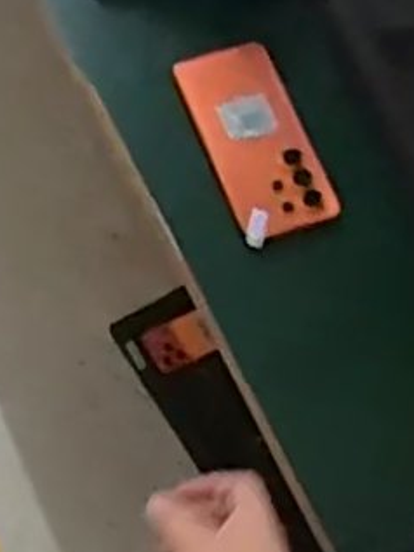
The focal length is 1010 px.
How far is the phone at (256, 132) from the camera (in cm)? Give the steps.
Opposite edges: (216, 50), (298, 231)
Physical size across the line of sight ≈ 15.8 cm
Apparent size = sqrt((298 - 216)^2 + (231 - 50)^2) = 199 px
Distance = focal length * physical size / apparent size = 1010 * 15.8 / 199 = 80.2 cm
